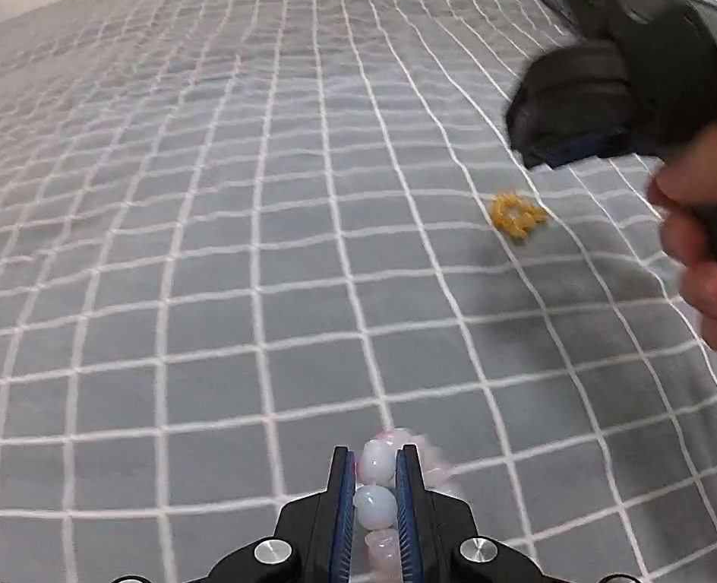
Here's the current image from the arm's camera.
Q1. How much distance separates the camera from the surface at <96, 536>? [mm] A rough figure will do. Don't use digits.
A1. One hundred fifty-two millimetres

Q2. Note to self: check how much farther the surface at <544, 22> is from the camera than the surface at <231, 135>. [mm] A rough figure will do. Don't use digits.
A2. Three hundred forty-four millimetres

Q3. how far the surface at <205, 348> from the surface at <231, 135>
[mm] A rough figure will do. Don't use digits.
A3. Two hundred twenty-eight millimetres

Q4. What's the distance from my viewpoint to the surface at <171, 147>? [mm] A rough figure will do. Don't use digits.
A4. Three hundred sixty-four millimetres

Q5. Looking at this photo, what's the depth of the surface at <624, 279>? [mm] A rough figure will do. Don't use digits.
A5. Two hundred fifty-six millimetres

